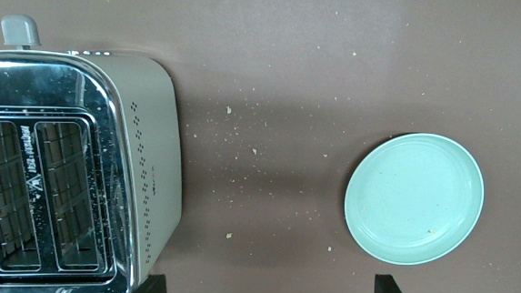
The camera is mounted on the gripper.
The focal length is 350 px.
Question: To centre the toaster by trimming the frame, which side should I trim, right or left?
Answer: Right.

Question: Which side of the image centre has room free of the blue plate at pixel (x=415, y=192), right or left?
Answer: Left.

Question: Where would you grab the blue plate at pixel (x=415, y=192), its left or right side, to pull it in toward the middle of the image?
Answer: Left.

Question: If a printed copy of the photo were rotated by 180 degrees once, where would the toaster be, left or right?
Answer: Right.

